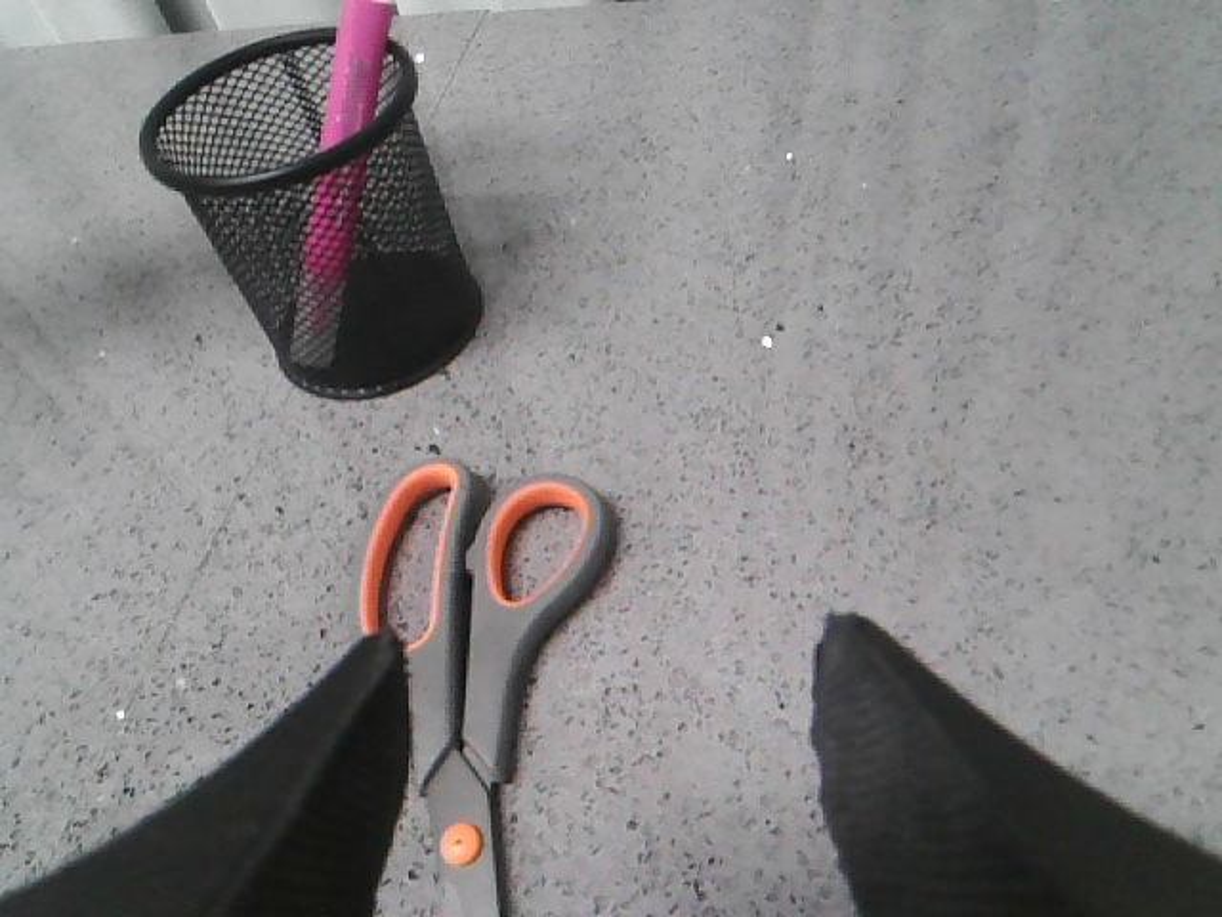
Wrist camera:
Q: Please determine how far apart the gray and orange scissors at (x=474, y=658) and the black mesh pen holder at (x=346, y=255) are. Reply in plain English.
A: Around 13.9 cm, point to point.
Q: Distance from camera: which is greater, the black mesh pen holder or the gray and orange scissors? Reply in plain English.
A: Probably the black mesh pen holder.
